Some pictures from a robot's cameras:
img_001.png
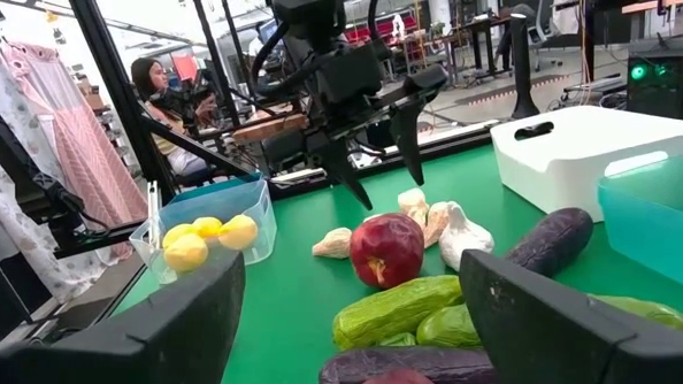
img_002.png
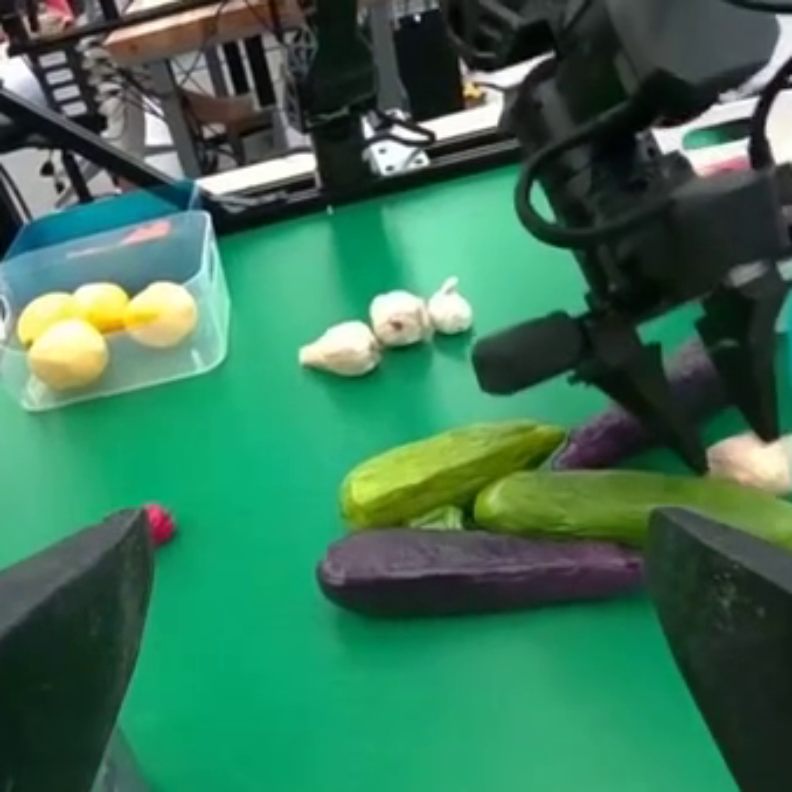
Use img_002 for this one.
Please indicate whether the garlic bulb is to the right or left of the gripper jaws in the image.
Right.
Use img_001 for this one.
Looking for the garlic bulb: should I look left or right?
Right.
